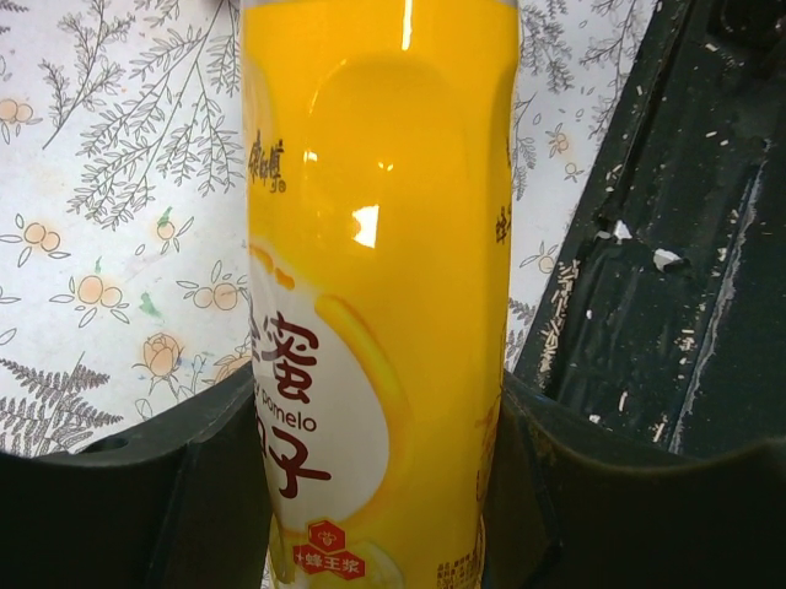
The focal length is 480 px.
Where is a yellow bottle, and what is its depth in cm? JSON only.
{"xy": [377, 98], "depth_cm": 6.5}
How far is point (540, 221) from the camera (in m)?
0.241
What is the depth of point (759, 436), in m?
0.240
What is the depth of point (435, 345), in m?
0.077
